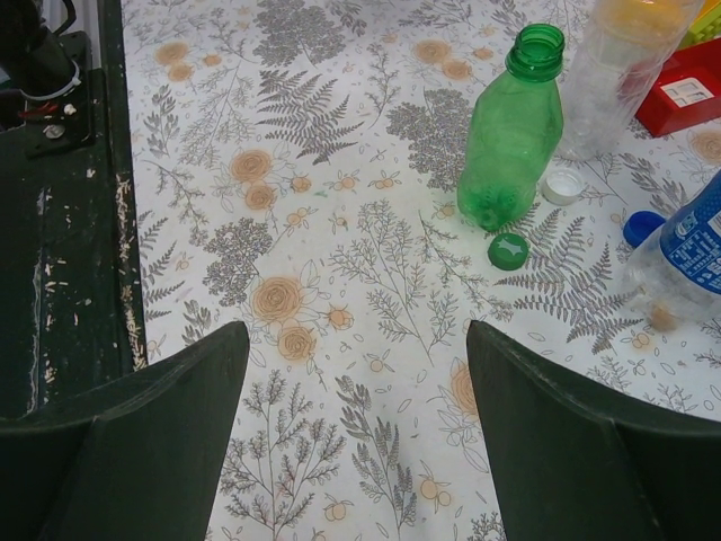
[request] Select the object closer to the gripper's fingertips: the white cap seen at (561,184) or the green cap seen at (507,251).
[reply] The green cap.
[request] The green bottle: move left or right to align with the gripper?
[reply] Left.
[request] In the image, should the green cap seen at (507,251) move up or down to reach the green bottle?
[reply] Up.
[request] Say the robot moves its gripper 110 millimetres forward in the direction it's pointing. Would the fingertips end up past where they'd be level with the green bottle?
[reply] No.
